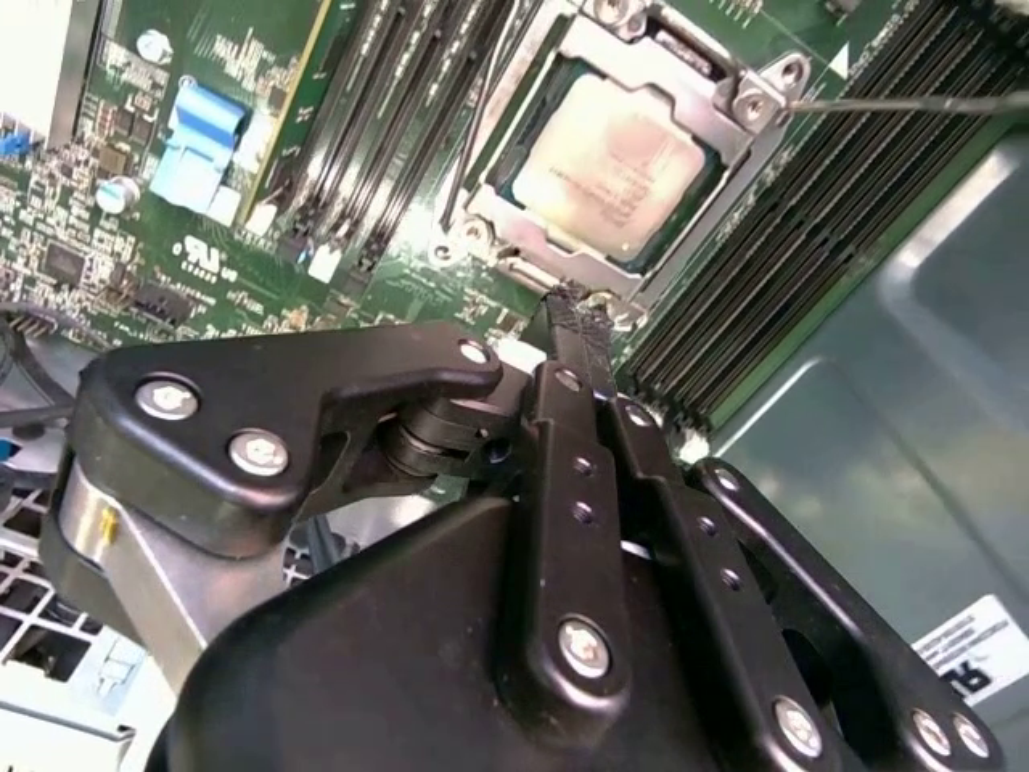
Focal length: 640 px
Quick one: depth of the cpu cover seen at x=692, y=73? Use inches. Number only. 6.5
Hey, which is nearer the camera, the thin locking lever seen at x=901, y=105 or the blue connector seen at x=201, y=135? thin locking lever
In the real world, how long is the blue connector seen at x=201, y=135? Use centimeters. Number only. 3.3
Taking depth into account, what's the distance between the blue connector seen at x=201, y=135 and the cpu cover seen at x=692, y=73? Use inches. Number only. 5.3
